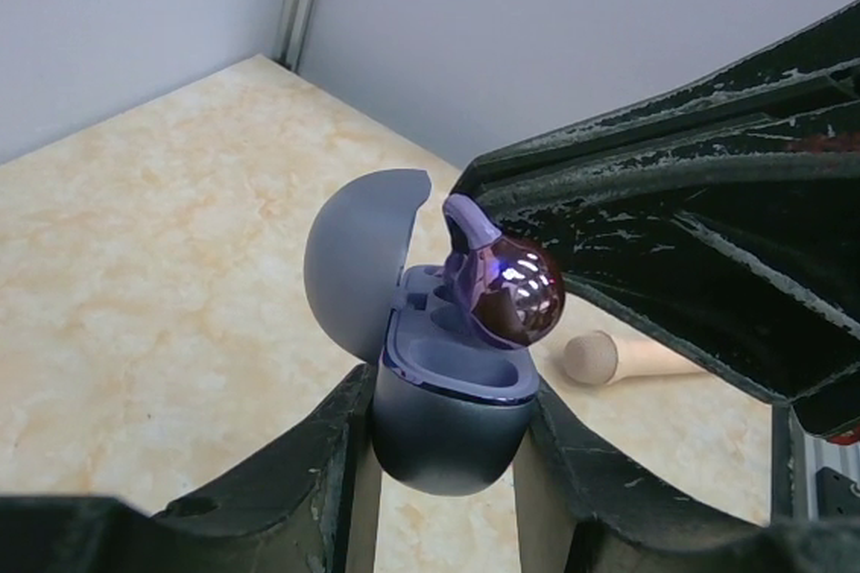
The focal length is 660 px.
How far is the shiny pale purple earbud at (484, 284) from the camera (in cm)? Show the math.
True span: about 1.5 cm
Edges: (465, 314), (516, 239)
Apparent span = sqrt((516 - 465)^2 + (314 - 239)^2) = 91 px
Distance from the camera = focal length * true span / apparent span = 660 * 1.5 / 91 = 10.9 cm
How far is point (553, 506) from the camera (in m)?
0.09
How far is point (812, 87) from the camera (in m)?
0.11
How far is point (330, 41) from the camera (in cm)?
82.4
